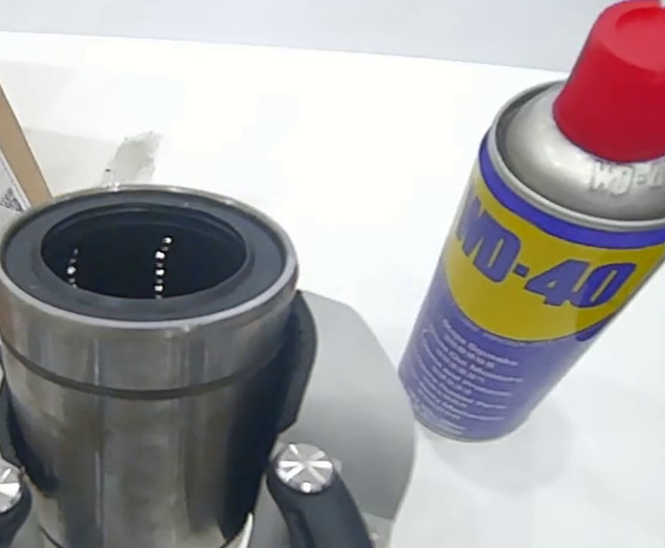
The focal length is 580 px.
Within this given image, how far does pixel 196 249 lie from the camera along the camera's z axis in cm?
11.1

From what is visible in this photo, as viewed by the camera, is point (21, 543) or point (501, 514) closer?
point (21, 543)

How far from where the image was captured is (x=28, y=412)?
0.086m

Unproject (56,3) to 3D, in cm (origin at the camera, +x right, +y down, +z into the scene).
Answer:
(-96.5, -97.5, 195.9)

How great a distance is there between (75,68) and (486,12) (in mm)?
1549

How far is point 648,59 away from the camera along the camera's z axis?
0.165m

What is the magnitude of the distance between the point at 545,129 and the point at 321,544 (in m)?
0.153

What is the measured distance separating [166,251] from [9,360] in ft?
0.125

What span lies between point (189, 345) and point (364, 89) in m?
0.419

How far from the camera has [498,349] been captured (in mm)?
244

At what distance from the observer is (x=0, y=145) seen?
0.278 m

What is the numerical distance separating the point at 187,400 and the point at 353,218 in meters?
0.315

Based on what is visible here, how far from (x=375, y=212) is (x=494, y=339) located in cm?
17.5

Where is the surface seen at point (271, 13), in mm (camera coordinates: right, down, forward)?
(-194, -786, 1848)

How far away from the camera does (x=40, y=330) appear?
7.9 centimetres

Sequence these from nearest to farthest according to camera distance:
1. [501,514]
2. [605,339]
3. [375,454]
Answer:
[375,454] < [501,514] < [605,339]

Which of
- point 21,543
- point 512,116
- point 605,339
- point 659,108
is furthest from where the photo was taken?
point 605,339

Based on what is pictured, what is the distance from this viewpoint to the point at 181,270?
11.3 centimetres

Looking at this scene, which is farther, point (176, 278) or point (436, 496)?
point (436, 496)

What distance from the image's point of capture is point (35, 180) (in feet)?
1.025

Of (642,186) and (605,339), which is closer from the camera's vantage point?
(642,186)

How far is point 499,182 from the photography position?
0.196 m

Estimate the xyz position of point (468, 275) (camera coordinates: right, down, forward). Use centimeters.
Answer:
(4.6, 0.2, 22.8)
